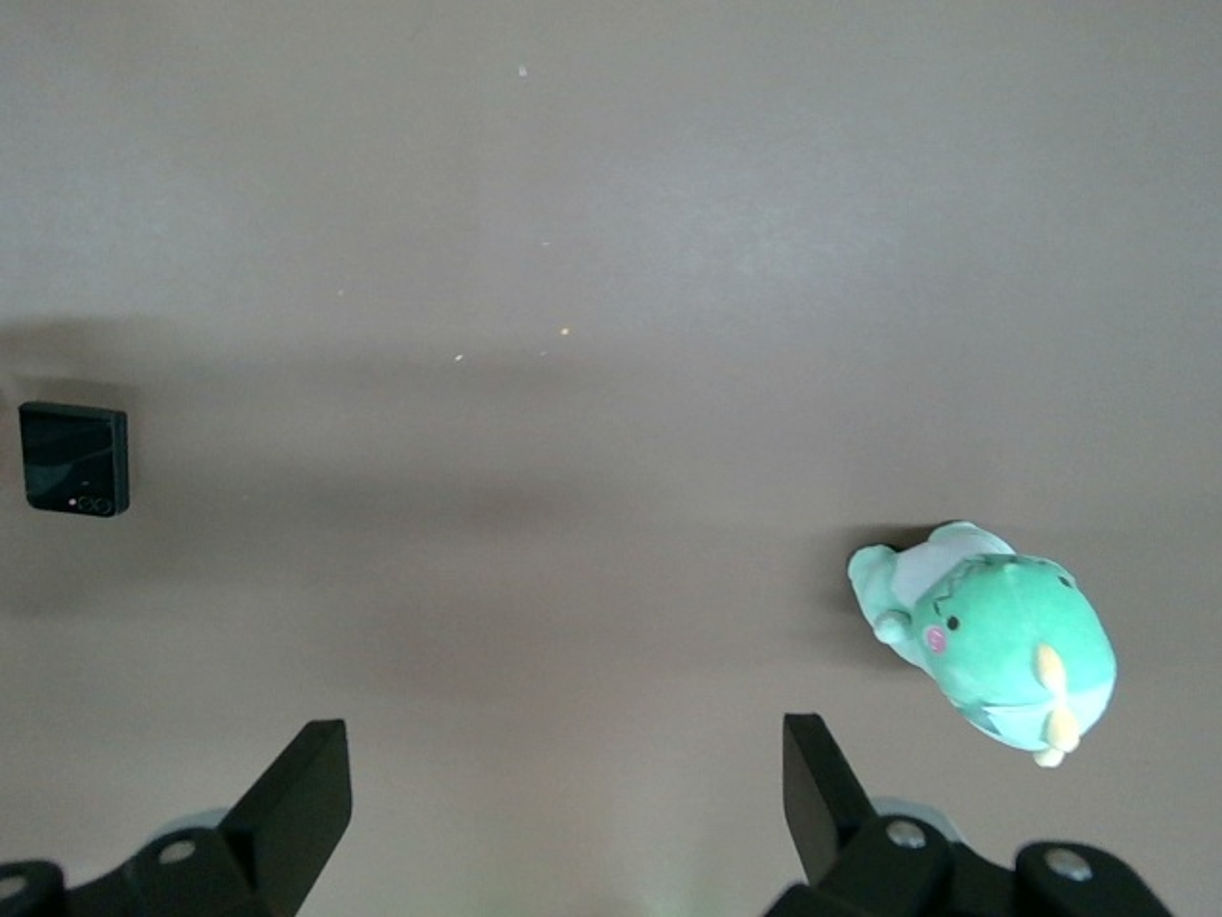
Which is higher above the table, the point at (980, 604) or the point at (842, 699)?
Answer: the point at (980, 604)
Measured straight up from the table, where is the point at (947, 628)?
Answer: 144 mm
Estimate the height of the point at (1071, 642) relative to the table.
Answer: 173 mm
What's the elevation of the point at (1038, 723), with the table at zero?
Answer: 175 mm
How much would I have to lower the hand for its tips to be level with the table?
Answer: 402 mm
